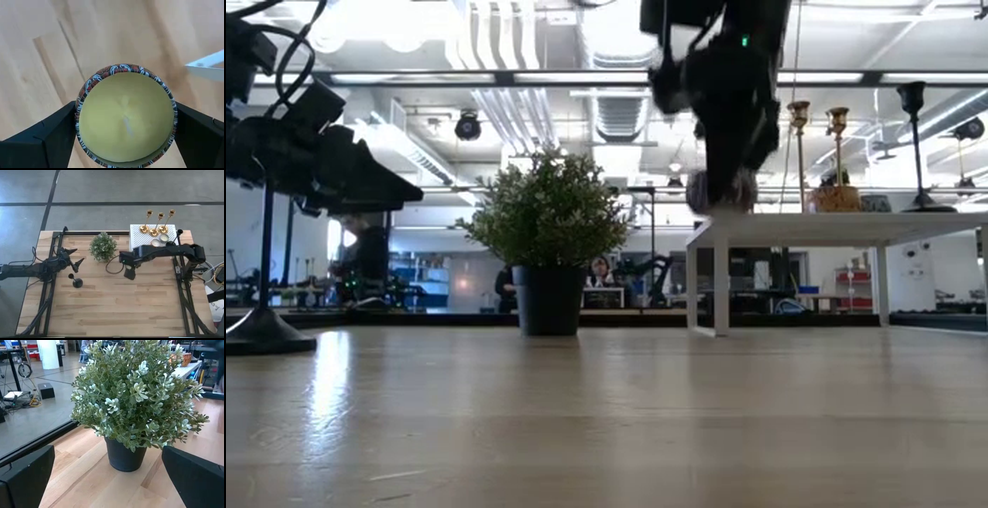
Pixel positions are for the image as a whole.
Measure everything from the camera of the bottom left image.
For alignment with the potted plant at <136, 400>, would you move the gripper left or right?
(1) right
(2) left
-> 1
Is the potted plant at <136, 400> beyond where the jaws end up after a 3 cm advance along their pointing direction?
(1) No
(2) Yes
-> 2
